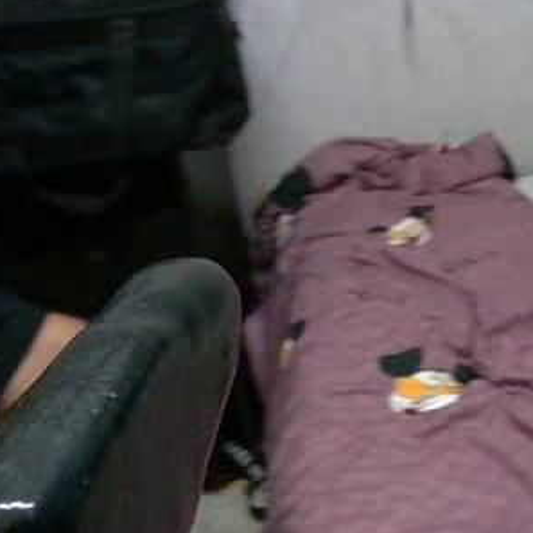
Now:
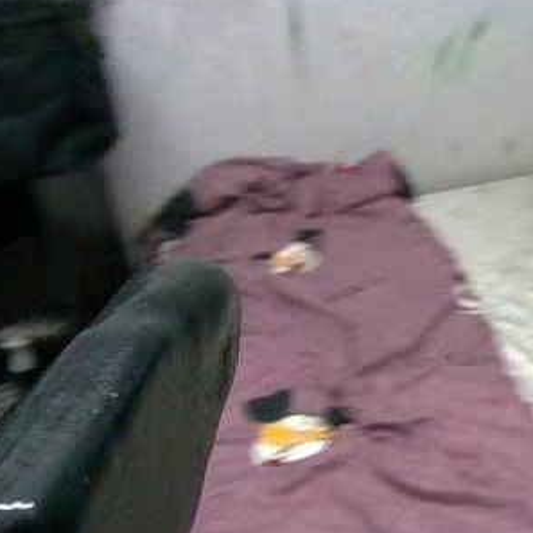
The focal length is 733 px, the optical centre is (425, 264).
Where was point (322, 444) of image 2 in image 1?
[453, 397]
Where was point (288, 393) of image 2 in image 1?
[418, 351]
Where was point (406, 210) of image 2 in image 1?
[512, 190]
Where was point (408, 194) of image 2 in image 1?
[512, 175]
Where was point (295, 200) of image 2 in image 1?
[404, 178]
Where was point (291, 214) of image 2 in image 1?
[401, 192]
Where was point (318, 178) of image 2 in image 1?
[426, 158]
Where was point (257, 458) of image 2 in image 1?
[395, 407]
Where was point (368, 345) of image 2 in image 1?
[490, 310]
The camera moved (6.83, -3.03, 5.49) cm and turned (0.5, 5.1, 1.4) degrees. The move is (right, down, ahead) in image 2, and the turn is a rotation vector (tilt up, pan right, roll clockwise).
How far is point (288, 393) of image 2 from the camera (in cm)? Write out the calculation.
In image 1: (418, 351)
Lens distortion: small
Corrected for the turn = (418, 351) rotated by (-0.5, -5.1, -1.4) degrees = (355, 359)
Parallax in x = 355 - 288 = 67 px
Pixels from centre = 355 - 425 = -70 px
Depth = (focal length · move right - pixels from centre · move ahead) / parallax = (733 · 6.83 - (-70) · 5.49) / 67 = (5006.39 - (-384.3)) / 67 = 5390.69 / 67 = 80.5 cm
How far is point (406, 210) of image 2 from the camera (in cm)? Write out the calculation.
In image 1: (512, 190)
Lens distortion: small
Corrected for the turn = (512, 190) rotated by (-0.5, -5.1, -1.4) degrees = (445, 196)
Parallax in x = 445 - 406 = 39 px
Pixels from centre = 445 - 425 = 20 px
Depth = (focal length · move right - pixels from centre · move ahead) / parallax = (733 · 6.83 - 20 · 5.49) / 39 = (5006.39 - 109.8) / 39 = 4896.59 / 39 = 125.6 cm
